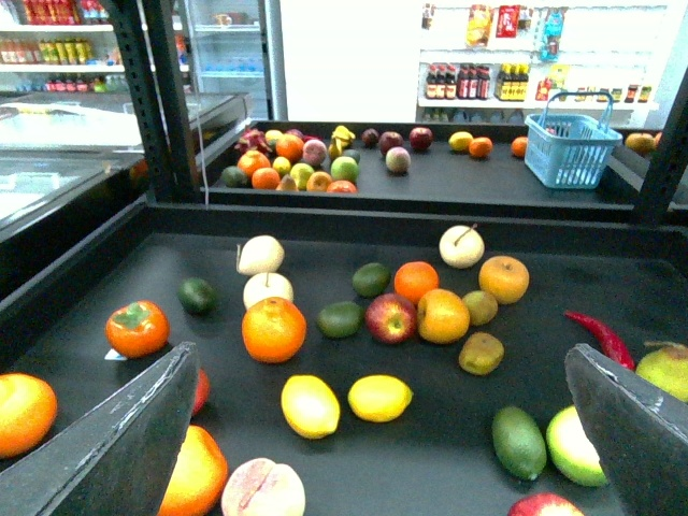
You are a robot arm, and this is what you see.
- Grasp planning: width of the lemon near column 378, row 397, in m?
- The lemon near column 378, row 397 has a width of 0.058 meters.
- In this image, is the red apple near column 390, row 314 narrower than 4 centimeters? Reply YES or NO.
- NO
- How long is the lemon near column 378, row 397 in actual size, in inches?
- A ruler laid along the lemon near column 378, row 397 would read about 3.2 inches.
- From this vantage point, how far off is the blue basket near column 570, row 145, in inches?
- From the lens, the blue basket near column 570, row 145 is about 52.3 inches away.
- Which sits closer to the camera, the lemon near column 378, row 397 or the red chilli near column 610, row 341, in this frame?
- Between the lemon near column 378, row 397 and the red chilli near column 610, row 341, the one that comes first in depth is the lemon.
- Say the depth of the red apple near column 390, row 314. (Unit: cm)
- The depth of the red apple near column 390, row 314 is 66.1 centimeters.
